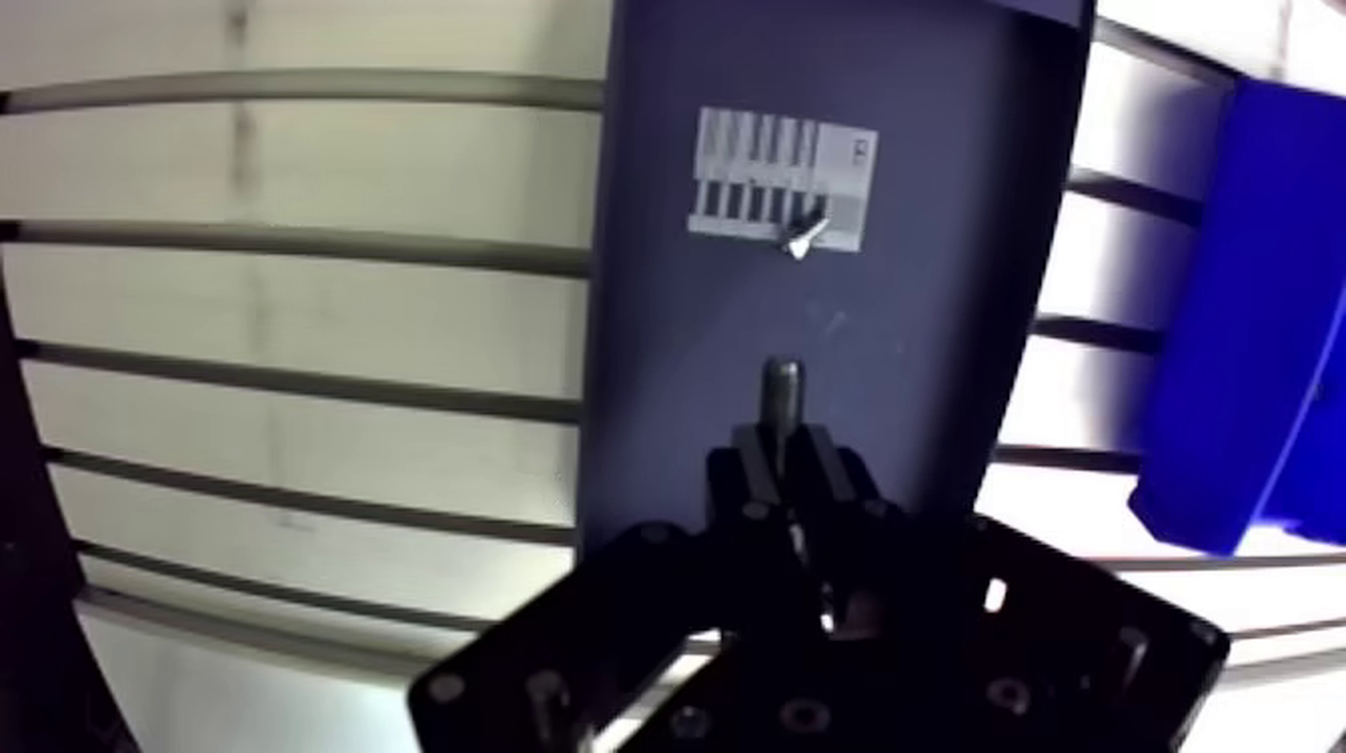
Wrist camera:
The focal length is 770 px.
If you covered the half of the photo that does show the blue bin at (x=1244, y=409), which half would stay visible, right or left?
left
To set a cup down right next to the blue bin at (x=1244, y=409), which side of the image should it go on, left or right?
right
